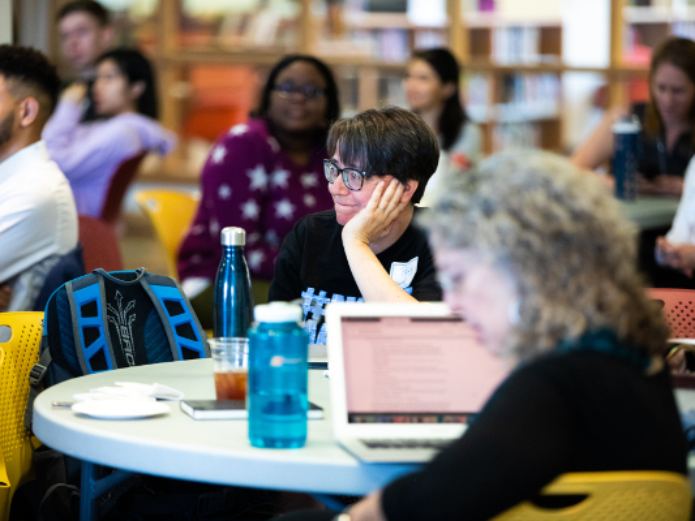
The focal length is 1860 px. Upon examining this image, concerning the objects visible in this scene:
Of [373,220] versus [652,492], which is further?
[373,220]

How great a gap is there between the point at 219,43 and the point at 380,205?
1196cm

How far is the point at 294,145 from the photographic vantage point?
7.45 meters

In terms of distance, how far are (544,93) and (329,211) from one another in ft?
35.7

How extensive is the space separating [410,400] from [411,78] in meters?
6.94

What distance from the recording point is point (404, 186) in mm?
4156

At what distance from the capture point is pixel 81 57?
12.1m

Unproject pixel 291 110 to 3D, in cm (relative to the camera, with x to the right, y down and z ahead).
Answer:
(-22, -59, 733)

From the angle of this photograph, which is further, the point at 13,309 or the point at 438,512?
the point at 13,309

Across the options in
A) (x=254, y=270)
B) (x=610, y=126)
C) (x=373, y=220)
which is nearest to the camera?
(x=373, y=220)

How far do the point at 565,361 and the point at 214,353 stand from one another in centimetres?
113

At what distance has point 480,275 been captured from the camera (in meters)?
2.22

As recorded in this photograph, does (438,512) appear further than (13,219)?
No

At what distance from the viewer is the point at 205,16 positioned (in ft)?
52.2

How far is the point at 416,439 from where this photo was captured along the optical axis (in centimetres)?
264

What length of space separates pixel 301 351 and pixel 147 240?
13.7 meters

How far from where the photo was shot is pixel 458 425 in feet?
8.87

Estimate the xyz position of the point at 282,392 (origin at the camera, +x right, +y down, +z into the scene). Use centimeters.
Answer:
(-9, 19, 262)

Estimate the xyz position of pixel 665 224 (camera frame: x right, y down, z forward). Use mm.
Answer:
(1295, -146, 7571)

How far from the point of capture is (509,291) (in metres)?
2.19

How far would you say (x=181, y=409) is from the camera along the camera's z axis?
3009 millimetres

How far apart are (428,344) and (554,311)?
2.08 feet

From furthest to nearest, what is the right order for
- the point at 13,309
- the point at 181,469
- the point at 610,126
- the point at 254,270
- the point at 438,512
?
the point at 610,126, the point at 254,270, the point at 13,309, the point at 181,469, the point at 438,512
